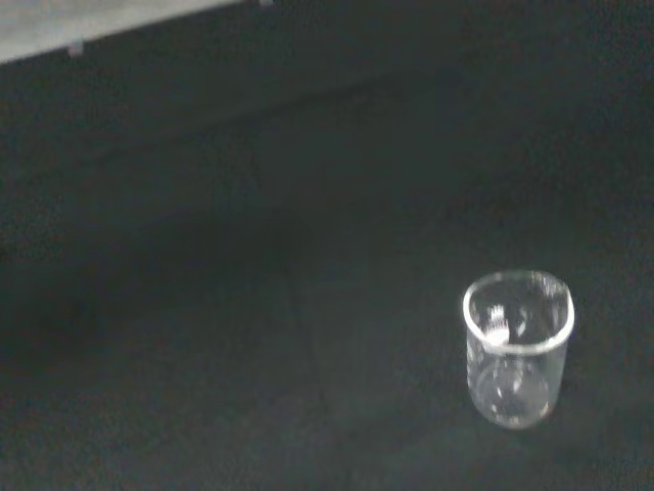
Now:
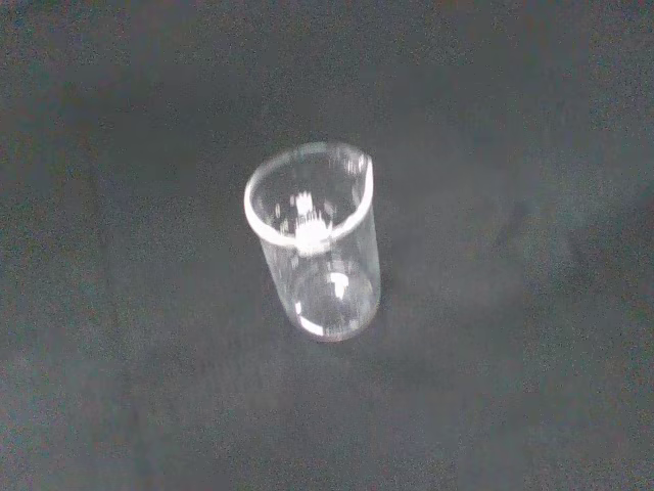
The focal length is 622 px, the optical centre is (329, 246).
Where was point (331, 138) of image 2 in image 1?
[492, 251]
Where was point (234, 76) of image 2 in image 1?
[400, 191]
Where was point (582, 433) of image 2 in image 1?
out of view
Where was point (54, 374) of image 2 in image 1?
[278, 437]
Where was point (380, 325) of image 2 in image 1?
[555, 420]
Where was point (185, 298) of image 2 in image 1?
[380, 381]
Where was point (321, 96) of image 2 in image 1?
[479, 214]
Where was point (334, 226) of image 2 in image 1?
[520, 332]
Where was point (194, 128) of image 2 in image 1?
[371, 235]
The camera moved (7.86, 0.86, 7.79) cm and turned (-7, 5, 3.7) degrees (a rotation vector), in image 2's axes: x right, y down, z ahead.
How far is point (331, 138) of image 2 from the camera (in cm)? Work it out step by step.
Same point in image 1: (492, 251)
Lens distortion: small
Without the rotation = (492, 251) rotated by (7, -5, -3.7) degrees = (434, 167)
Shift in x = 434 - 331 = 103 px
Pixels from centre = 434 - 329 = 105 px
Depth = (focal length * move right - pixels from centre * move ahead) / shift = (622 * 7.86 - 105 * 7.79) / 103 = (4888.92 - 817.95) / 103 = 4070.97 / 103 = 39.5 cm
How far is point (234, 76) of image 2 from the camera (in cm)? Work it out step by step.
Same point in image 1: (400, 191)
Lens distortion: small
Without the rotation = (400, 191) rotated by (7, -5, -3.7) degrees = (340, 111)
Shift in x = 340 - 234 = 106 px
Pixels from centre = 340 - 329 = 11 px
Depth = (focal length * move right - pixels from centre * move ahead) / shift = (622 * 7.86 - 11 * 7.79) / 106 = (4888.92 - 85.69) / 106 = 4803.23 / 106 = 45.3 cm
